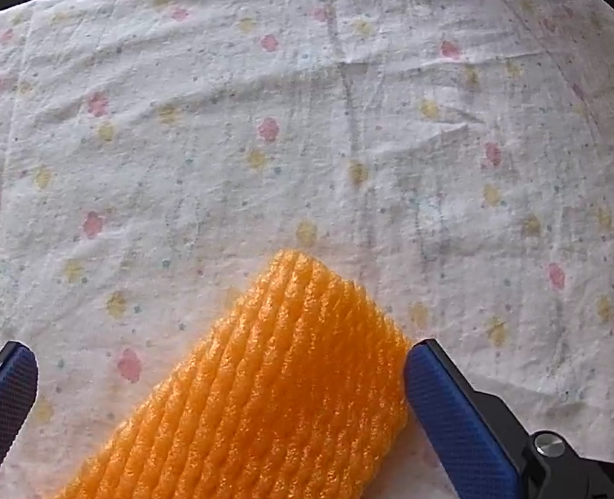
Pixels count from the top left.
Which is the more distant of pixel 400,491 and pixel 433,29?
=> pixel 433,29
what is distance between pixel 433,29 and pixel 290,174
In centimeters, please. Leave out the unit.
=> 9.7
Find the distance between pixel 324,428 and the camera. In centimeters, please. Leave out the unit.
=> 10.9
